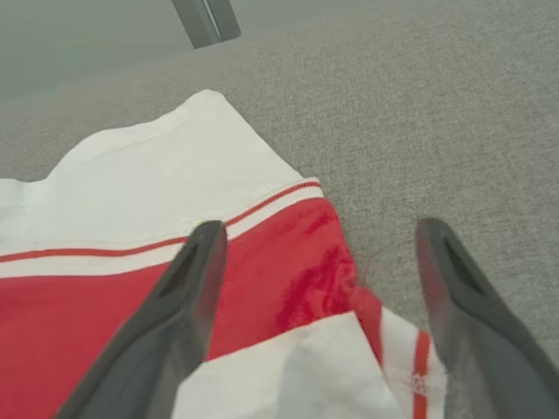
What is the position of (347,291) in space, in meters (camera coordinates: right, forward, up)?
(0.022, 0.154, -0.027)

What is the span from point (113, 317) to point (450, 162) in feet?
0.467

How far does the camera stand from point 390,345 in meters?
0.140

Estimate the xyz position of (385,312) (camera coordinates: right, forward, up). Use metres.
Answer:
(0.033, 0.146, -0.032)

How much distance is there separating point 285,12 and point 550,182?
1.721ft

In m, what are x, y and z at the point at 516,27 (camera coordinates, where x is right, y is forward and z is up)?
(0.128, 0.245, 0.098)

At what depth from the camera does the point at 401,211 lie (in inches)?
6.98

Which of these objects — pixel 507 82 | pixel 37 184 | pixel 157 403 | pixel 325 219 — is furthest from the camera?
pixel 37 184

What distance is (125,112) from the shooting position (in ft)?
0.968

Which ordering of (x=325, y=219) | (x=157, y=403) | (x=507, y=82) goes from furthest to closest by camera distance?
(x=507, y=82) > (x=325, y=219) > (x=157, y=403)

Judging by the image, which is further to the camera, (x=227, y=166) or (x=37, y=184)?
(x=37, y=184)

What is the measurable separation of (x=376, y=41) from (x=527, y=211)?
15.2 centimetres

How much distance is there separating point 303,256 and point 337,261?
0.041 feet

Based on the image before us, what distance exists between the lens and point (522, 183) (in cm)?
17.1

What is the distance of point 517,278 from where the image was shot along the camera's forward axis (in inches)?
5.77

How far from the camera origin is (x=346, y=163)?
0.204 meters

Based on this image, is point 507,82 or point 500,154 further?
point 507,82

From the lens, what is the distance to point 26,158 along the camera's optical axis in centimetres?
29.2

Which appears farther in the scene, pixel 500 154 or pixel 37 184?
pixel 37 184

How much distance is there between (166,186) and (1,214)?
9.5cm

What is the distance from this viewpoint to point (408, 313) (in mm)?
149

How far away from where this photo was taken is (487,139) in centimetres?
19.1

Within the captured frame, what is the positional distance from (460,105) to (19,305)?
0.207 m
